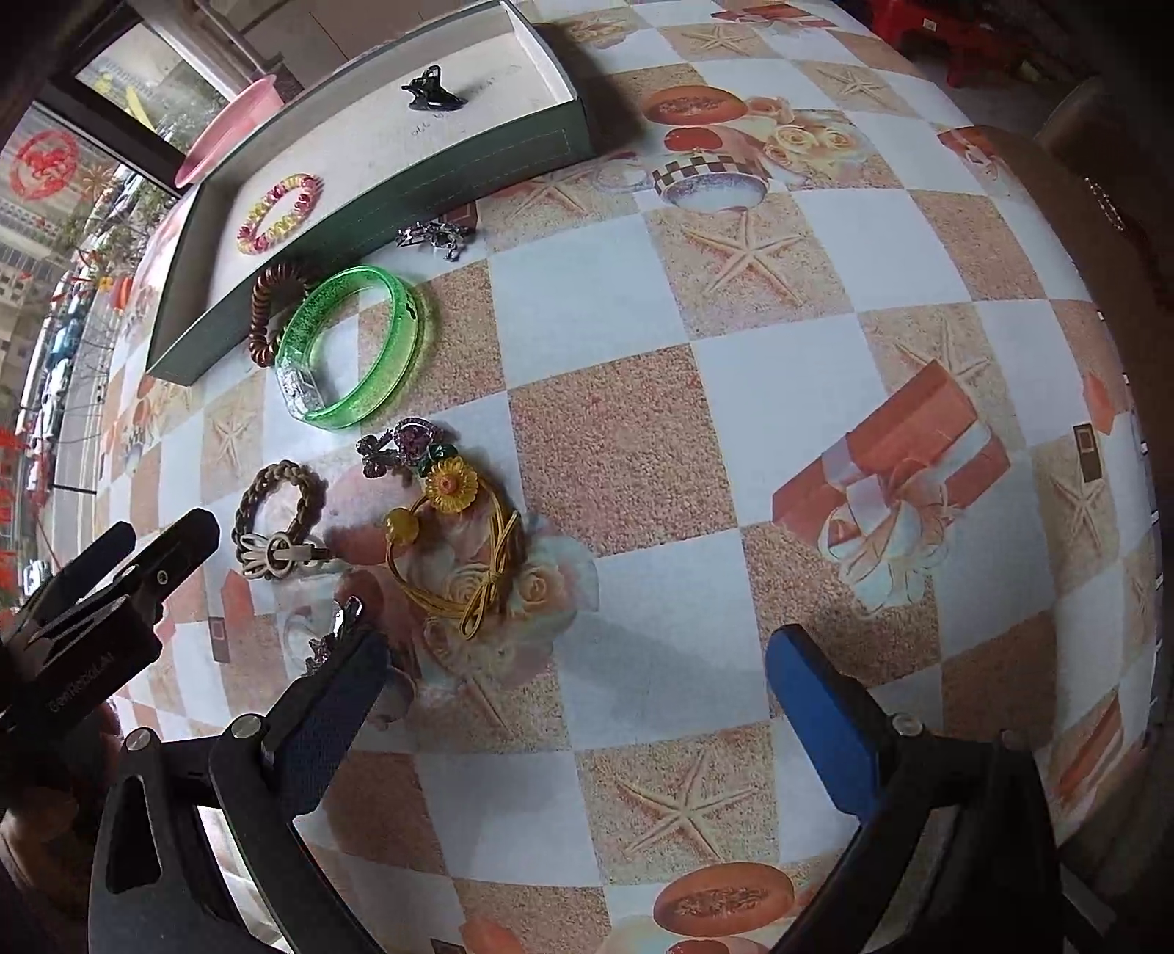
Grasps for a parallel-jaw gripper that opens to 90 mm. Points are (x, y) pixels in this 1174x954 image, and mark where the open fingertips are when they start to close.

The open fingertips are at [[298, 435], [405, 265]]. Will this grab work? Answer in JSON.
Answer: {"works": true}

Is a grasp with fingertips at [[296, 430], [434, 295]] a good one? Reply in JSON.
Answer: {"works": true}

